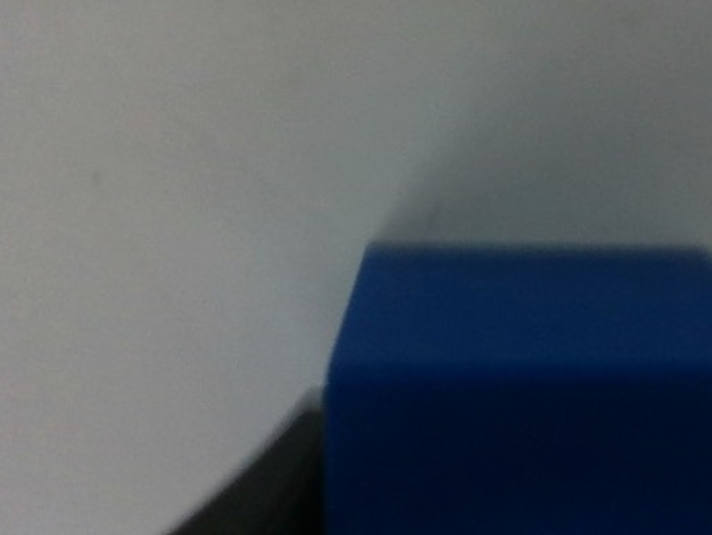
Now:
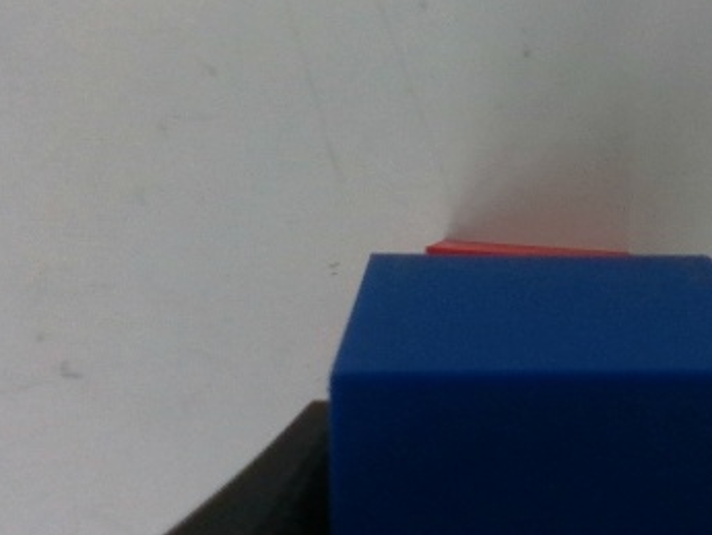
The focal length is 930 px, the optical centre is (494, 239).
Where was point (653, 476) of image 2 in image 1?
moved
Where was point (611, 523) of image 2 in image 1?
moved
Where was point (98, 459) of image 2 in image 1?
out of view
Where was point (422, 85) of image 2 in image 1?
out of view
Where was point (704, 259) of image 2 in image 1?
moved
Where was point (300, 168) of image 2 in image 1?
out of view
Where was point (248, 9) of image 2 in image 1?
out of view
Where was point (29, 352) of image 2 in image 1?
out of view
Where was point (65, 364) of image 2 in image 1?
out of view
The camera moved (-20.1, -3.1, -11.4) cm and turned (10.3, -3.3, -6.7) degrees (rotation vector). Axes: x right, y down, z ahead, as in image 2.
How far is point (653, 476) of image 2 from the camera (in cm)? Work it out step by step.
Same point in image 1: it moved, so can't triangulate
Depth by eye ≈ 10.3 cm
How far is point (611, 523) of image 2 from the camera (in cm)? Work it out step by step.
Same point in image 1: it moved, so can't triangulate
Depth by eye ≈ 10.3 cm
